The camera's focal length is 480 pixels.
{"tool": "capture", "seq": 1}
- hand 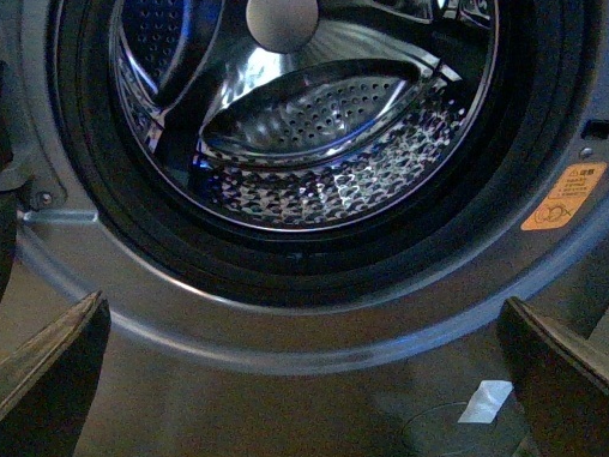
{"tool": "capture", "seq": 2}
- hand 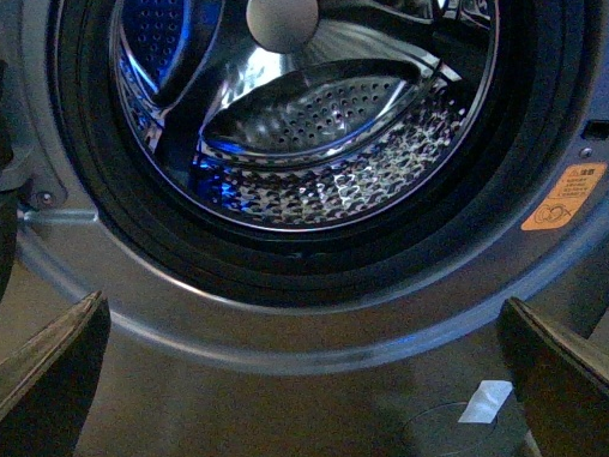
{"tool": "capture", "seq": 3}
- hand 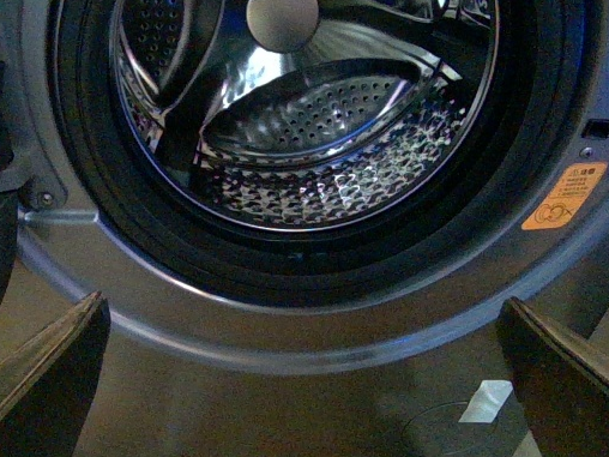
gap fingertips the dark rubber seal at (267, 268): 0.35 m.
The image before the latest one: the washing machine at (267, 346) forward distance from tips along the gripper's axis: 0.26 m.
